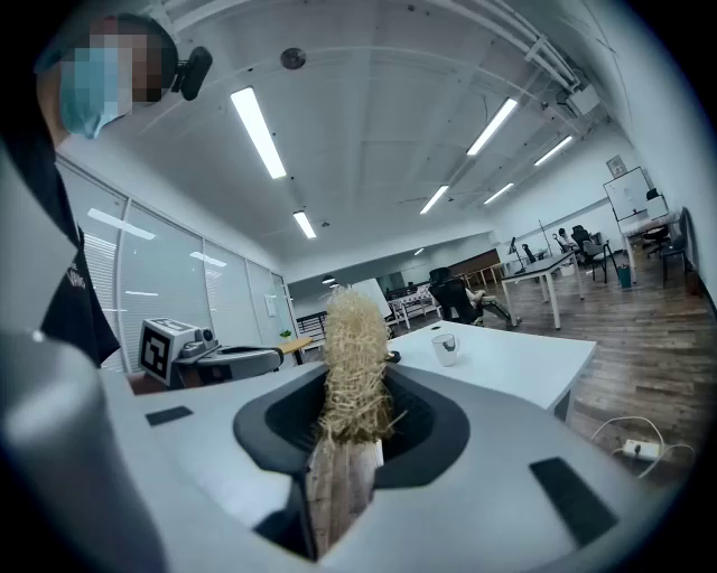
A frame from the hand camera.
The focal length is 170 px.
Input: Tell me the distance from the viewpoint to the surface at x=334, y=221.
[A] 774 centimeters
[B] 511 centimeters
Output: B
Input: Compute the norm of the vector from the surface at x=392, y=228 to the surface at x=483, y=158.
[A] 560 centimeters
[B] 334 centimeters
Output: B
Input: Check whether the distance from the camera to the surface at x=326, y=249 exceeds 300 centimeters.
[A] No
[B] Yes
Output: B
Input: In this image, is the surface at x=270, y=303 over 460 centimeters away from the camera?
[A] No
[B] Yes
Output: A
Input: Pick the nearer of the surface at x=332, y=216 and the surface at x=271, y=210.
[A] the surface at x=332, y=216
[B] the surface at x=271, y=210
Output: B
